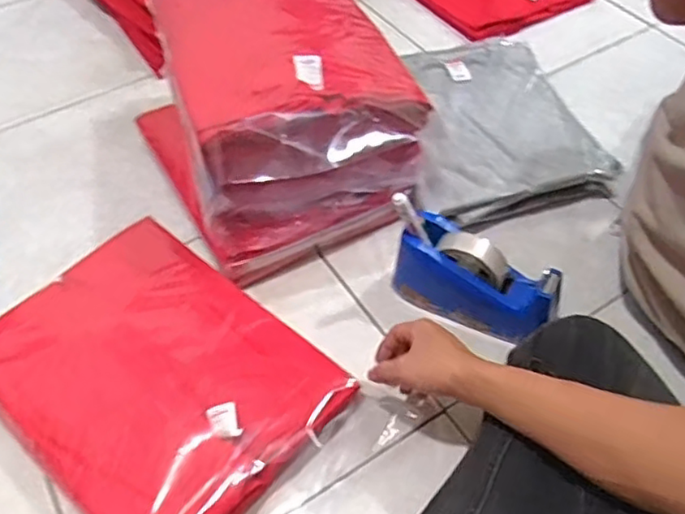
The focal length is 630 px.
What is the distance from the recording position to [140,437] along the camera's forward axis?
0.645 metres

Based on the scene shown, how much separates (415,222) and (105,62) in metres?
0.723

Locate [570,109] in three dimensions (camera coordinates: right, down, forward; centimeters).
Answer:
(35.9, -23.1, 97.6)

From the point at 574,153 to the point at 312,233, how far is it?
1.261 feet

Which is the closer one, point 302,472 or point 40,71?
point 302,472

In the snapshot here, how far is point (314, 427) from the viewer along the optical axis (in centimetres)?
64.0

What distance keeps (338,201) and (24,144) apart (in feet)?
1.902

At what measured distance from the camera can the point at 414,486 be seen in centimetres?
64.2

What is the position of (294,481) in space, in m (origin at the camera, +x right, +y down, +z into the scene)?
(-0.050, 0.238, 0.661)

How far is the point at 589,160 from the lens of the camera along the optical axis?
85.6cm

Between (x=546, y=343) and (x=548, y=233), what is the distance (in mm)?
260

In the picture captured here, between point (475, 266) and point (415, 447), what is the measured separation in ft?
0.699

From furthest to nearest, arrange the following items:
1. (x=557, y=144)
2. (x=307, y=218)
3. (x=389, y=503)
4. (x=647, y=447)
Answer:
(x=557, y=144) → (x=307, y=218) → (x=389, y=503) → (x=647, y=447)

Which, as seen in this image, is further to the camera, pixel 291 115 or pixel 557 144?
pixel 557 144

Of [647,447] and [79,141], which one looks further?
[79,141]

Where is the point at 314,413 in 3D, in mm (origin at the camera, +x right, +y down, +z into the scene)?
(-28, 162, 646)

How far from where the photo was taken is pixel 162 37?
2.814ft

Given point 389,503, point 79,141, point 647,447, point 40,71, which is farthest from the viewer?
point 40,71

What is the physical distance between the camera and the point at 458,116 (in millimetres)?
929

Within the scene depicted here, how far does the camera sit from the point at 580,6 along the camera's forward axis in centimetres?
109.8

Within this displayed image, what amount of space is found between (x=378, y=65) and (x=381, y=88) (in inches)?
2.19

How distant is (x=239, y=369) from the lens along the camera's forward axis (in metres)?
0.696

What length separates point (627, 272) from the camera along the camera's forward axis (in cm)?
71.7
